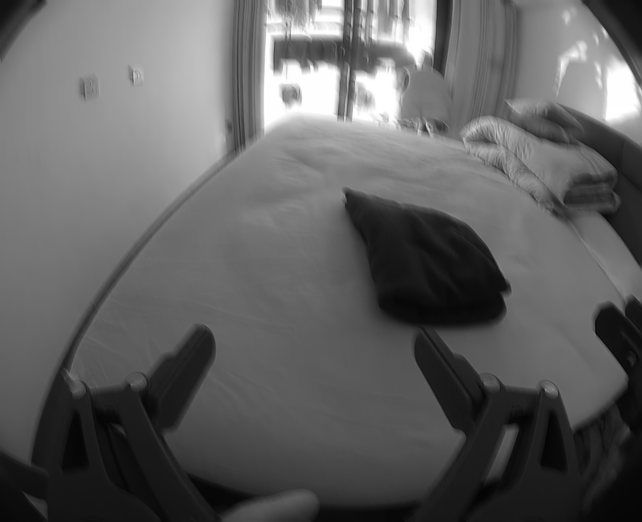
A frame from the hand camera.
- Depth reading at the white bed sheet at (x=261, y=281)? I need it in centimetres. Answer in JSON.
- {"answer_cm": 34.9}
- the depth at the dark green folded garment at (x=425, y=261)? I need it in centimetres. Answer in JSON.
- {"answer_cm": 38.3}
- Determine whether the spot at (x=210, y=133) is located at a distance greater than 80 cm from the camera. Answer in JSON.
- {"answer": true}
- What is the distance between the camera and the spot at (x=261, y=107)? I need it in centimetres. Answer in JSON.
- {"answer_cm": 205.0}
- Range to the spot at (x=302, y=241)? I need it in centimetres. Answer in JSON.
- {"answer_cm": 42.9}
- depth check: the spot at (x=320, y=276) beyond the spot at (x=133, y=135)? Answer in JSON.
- {"answer": false}
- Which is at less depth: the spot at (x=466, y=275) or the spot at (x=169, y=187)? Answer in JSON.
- {"answer": "spot at (x=466, y=275)"}
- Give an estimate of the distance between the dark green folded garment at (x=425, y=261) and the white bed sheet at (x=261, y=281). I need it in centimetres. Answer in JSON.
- {"answer_cm": 26.4}
